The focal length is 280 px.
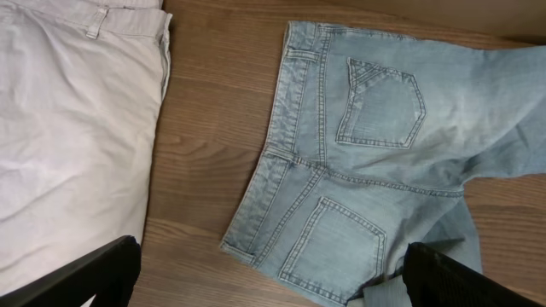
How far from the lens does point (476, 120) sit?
0.402 metres

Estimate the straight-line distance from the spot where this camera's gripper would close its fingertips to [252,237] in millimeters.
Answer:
319

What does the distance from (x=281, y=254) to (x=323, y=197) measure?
103 millimetres

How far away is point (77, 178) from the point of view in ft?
1.186

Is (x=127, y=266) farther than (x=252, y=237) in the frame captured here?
No

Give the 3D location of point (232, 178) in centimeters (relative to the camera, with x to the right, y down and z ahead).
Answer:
(-6.1, 3.5, 40.7)

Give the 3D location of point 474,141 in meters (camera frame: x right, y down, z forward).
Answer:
(0.294, -0.019, 0.402)

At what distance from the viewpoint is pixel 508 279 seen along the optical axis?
405mm

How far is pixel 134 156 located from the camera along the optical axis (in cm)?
37.7

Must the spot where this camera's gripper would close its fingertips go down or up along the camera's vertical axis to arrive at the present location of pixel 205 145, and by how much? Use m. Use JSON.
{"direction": "up", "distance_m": 0.047}

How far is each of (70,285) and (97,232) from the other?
36.5cm

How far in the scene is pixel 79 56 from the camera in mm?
361

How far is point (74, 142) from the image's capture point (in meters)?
0.356

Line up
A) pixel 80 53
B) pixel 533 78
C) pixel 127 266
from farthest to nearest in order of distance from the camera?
pixel 533 78 > pixel 80 53 > pixel 127 266

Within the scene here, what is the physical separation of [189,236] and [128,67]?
0.251 m

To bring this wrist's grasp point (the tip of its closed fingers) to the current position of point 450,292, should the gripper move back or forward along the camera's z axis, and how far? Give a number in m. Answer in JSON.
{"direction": "back", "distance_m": 0.023}

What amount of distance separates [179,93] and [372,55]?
0.983 ft

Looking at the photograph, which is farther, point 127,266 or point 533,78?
point 533,78

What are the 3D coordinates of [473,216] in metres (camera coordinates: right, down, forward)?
(0.300, 0.092, 0.412)

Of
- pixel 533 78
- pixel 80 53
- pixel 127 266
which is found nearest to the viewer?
pixel 127 266

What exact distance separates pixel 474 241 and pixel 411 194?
0.373ft

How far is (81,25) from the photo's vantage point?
37.4cm

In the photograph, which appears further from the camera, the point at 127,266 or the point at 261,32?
the point at 261,32

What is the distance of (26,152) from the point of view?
35.5 cm

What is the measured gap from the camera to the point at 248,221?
403 mm

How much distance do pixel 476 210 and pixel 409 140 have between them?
14.9cm

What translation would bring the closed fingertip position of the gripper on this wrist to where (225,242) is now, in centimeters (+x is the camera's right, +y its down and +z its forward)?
(-6.9, 9.3, 30.4)
